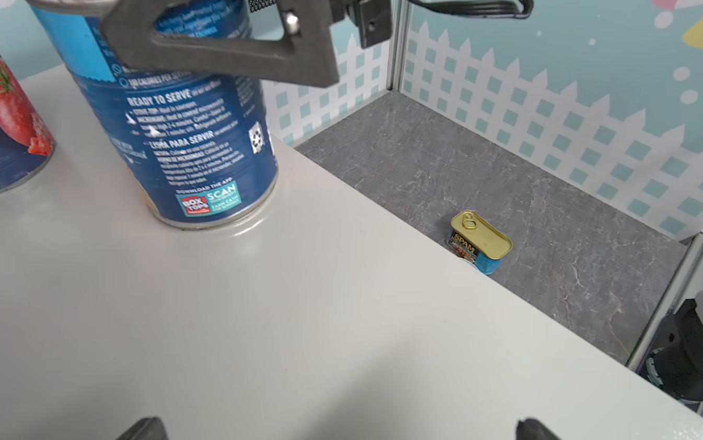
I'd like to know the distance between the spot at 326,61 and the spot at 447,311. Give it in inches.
approx. 4.6 inches
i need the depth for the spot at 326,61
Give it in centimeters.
approx. 13.1 centimeters
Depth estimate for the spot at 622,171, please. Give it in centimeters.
approx. 71.8 centimeters
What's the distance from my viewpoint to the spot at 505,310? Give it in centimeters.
approx. 17.2 centimeters
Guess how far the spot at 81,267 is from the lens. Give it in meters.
approx. 0.182 meters
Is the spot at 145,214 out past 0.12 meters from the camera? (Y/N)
Y
